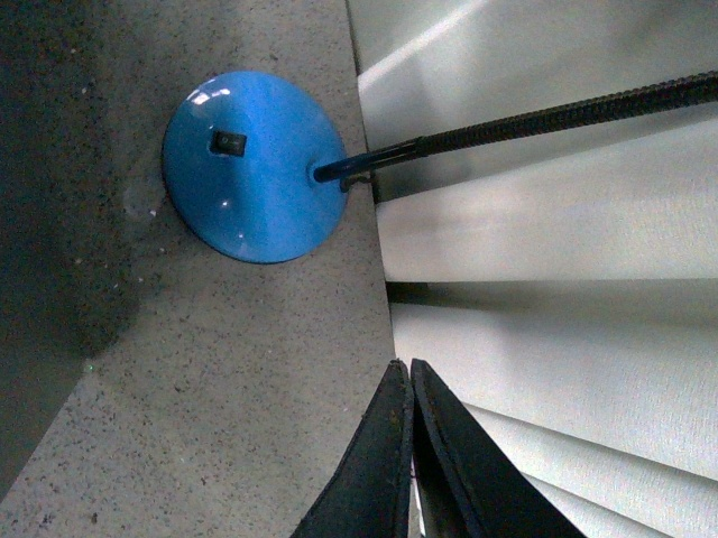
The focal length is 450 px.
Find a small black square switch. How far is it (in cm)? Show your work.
Pixel: (230, 142)
Edges: (211, 140), (245, 146)
Apparent span = sqrt((245 - 211)^2 + (146 - 140)^2) = 35 px
Real span: about 2.1 cm
Distance from the camera = focal length * real span / apparent span = 450 * 2.1 / 35 = 27.0 cm
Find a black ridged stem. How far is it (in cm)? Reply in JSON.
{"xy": [537, 118], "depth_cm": 18.5}
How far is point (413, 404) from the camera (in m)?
0.085
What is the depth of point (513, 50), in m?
0.267
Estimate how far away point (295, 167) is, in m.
0.321
